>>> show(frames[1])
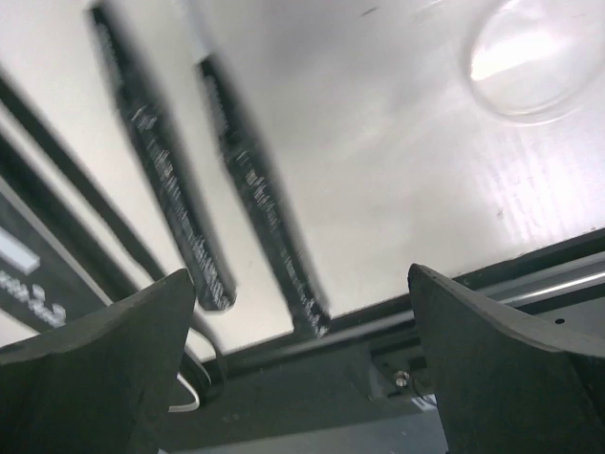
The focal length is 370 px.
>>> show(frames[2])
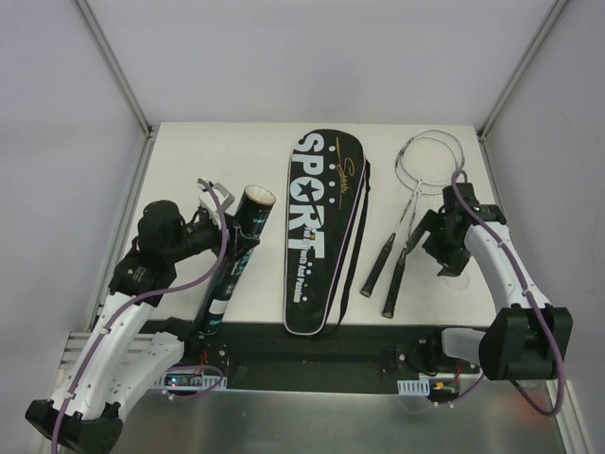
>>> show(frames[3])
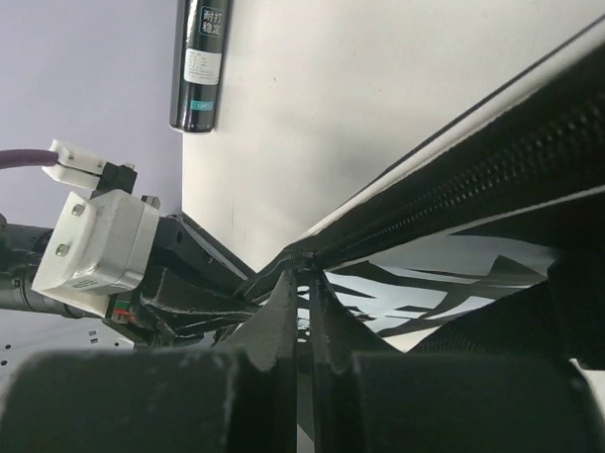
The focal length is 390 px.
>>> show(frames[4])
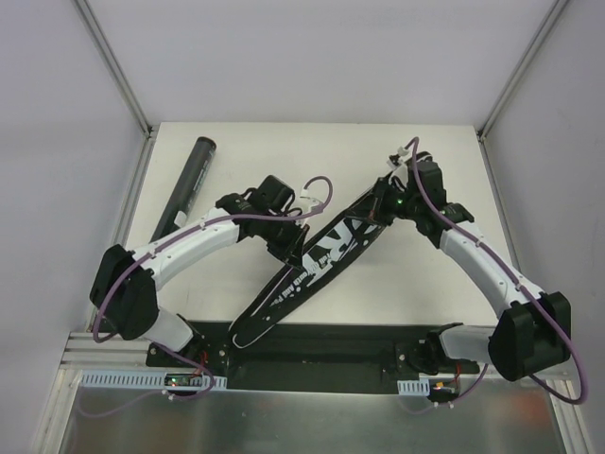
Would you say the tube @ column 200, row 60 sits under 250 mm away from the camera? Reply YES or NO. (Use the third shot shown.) NO
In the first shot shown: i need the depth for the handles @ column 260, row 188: Approx. 219 mm
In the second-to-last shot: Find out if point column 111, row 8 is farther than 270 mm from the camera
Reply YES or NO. YES
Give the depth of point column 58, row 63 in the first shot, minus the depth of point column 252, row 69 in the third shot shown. -309 mm
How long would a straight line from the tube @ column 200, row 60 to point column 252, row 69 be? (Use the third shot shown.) Approx. 83 mm
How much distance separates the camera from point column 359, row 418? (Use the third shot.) Approx. 33 mm
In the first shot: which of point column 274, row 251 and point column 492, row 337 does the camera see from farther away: Point column 274, row 251
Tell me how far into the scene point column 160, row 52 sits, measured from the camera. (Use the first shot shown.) Approx. 194 mm
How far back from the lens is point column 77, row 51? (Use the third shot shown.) Approx. 650 mm
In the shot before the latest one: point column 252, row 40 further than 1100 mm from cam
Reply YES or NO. NO
